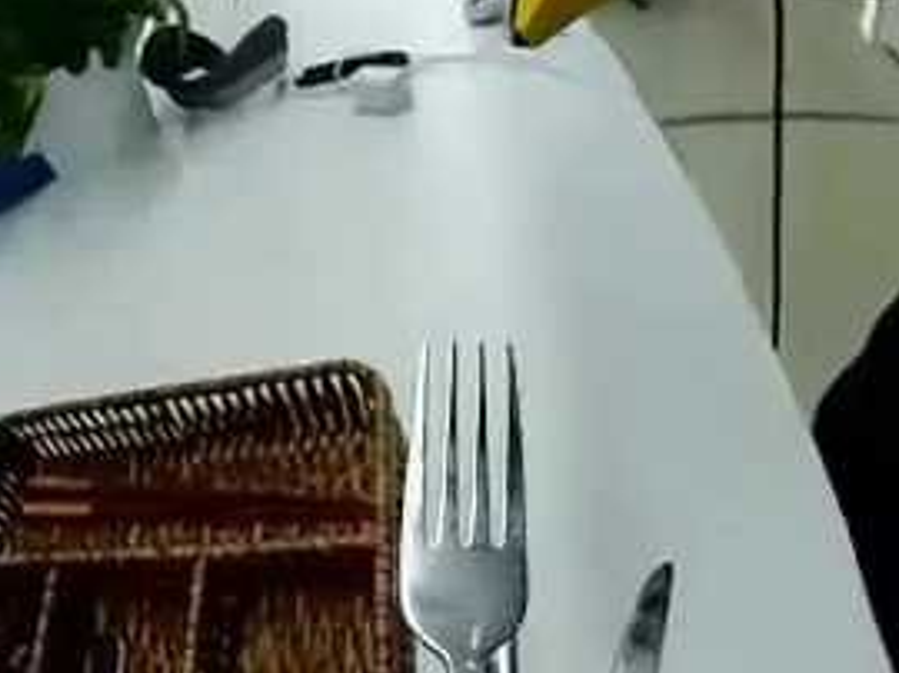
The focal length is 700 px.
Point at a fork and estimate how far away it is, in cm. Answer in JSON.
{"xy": [461, 574], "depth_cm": 13.7}
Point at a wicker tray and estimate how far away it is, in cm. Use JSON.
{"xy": [231, 608], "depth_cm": 31.3}
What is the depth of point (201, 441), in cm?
38.2
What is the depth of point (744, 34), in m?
2.095
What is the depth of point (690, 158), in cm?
165.5
